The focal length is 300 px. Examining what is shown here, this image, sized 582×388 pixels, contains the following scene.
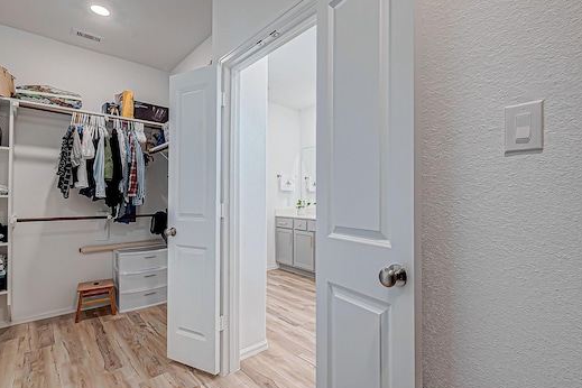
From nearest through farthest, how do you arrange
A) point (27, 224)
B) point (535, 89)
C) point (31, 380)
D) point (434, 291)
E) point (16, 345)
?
point (535, 89)
point (434, 291)
point (31, 380)
point (16, 345)
point (27, 224)

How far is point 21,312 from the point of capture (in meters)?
2.79

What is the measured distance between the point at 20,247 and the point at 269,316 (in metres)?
2.38

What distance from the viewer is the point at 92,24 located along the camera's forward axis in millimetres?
2718

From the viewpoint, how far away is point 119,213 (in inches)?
116

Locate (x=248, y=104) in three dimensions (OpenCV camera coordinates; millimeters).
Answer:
(-302, -645, 2159)

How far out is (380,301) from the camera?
0.88 m

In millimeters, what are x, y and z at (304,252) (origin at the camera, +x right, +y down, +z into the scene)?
(202, 837, 4201)

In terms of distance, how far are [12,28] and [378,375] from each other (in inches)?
156

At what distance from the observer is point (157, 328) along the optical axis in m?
2.63

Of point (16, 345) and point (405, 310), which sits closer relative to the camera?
point (405, 310)

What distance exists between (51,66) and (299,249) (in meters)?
3.46

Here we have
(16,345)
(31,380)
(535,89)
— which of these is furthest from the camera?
(16,345)

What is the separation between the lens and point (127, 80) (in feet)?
11.2

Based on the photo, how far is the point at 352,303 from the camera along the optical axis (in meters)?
0.99

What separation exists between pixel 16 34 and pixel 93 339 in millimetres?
2815

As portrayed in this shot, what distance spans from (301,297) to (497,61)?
301cm

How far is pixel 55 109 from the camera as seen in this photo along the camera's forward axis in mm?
2693

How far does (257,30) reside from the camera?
1.65 meters

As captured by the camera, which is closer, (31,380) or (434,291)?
(434,291)

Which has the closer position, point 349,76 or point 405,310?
point 405,310

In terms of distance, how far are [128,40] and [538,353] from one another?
3.70 m

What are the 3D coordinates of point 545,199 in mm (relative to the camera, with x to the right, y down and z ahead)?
(609, 12, 684)
